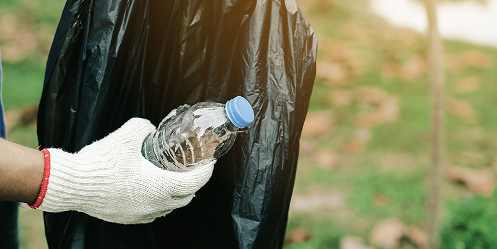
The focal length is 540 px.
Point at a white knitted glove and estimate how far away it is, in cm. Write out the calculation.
Pixel: (117, 180)
Opposite edges: (43, 179), (207, 180)
Apparent size = sqrt((207 - 43)**2 + (180 - 179)**2) = 164 px
Real size ~ 18.0 cm
Depth = focal length * real size / apparent size = 540 * 18.0 / 164 = 59.3 cm
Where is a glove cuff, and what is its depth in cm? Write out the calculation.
Pixel: (44, 180)
Opposite edges: (37, 207), (49, 151)
Apparent size = sqrt((49 - 37)**2 + (207 - 151)**2) = 57 px
Real size ~ 5.9 cm
Depth = focal length * real size / apparent size = 540 * 5.9 / 57 = 55.9 cm
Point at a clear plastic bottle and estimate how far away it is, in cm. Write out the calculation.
Pixel: (196, 135)
Opposite edges: (146, 158), (251, 108)
Apparent size = sqrt((251 - 146)**2 + (158 - 108)**2) = 116 px
Real size ~ 13.9 cm
Depth = focal length * real size / apparent size = 540 * 13.9 / 116 = 64.7 cm
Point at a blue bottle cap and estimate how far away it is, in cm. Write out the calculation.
Pixel: (240, 112)
Opposite edges: (233, 98), (246, 125)
Apparent size = sqrt((246 - 233)**2 + (125 - 98)**2) = 30 px
Real size ~ 3.2 cm
Depth = focal length * real size / apparent size = 540 * 3.2 / 30 = 57.6 cm
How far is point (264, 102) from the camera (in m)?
0.644
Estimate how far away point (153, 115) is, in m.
0.705
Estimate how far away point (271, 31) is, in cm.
63.5
